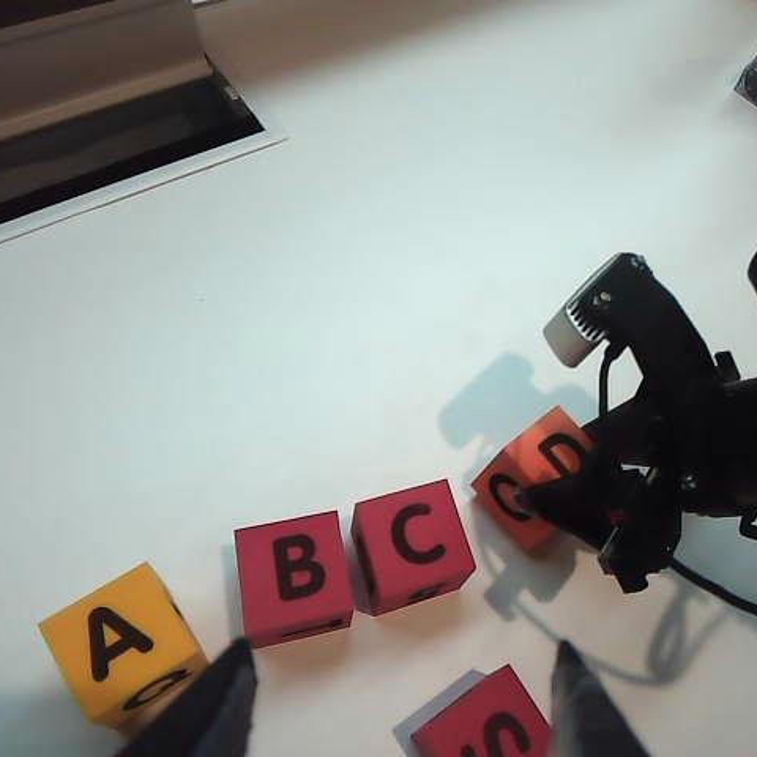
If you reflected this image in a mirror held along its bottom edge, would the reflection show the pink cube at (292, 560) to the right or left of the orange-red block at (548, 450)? left
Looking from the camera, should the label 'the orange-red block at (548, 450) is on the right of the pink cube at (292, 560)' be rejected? no
